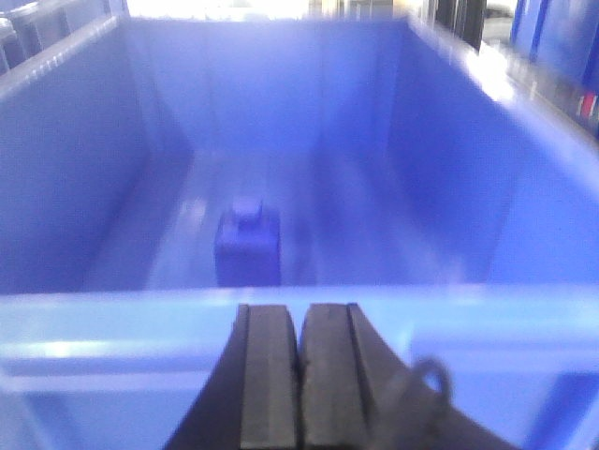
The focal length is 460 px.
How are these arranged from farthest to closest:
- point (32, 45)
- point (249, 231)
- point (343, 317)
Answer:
1. point (32, 45)
2. point (249, 231)
3. point (343, 317)

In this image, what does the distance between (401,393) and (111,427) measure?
14.3cm

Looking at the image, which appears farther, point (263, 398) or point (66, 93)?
point (66, 93)

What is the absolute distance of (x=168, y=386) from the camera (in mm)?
156

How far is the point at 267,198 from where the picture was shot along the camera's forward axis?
503 mm

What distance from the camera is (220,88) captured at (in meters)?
0.55

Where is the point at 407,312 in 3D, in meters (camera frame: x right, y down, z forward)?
(0.034, 0.032, 0.145)

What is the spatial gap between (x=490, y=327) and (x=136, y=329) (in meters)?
0.11

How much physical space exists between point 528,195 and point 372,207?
0.23 metres

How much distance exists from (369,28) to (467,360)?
1.484 ft

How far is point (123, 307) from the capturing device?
0.15 meters

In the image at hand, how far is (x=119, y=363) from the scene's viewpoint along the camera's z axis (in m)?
0.14

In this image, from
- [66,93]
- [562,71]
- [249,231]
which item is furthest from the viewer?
[562,71]

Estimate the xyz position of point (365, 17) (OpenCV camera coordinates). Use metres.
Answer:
(0.074, -0.214, 0.522)

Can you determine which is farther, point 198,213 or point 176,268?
point 198,213

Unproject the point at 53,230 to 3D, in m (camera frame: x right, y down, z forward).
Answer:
(-0.185, 0.016, 0.353)

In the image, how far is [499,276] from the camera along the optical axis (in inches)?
11.68

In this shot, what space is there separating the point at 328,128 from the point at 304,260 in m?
0.22

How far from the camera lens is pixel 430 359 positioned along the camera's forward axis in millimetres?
151

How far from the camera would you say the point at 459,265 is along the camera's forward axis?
35.9 cm

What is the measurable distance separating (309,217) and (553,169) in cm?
26.7

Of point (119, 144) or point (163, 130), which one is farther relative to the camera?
point (163, 130)

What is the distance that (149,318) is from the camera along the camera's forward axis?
143mm
